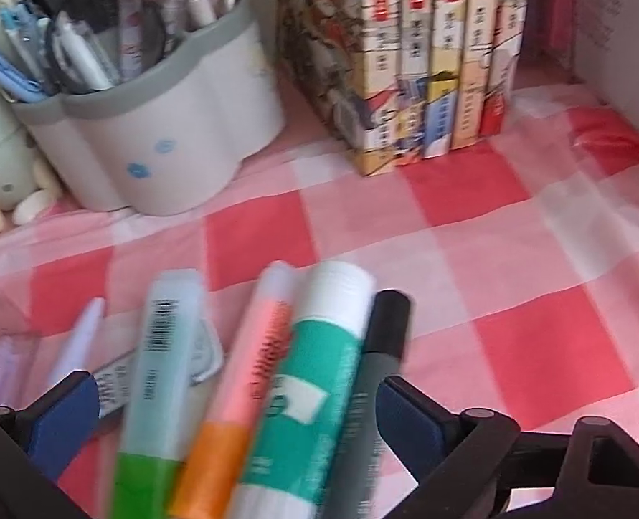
nearer the camera, the spot at (34, 350) or the spot at (632, 418) = The spot at (632, 418).
measured depth of the spot at (351, 380) = 194 millimetres.
the spot at (254, 68) distance to camera = 285 millimetres.
viewer distance to the spot at (363, 83) = 248 millimetres.
the spot at (419, 83) observed depth = 255 millimetres.
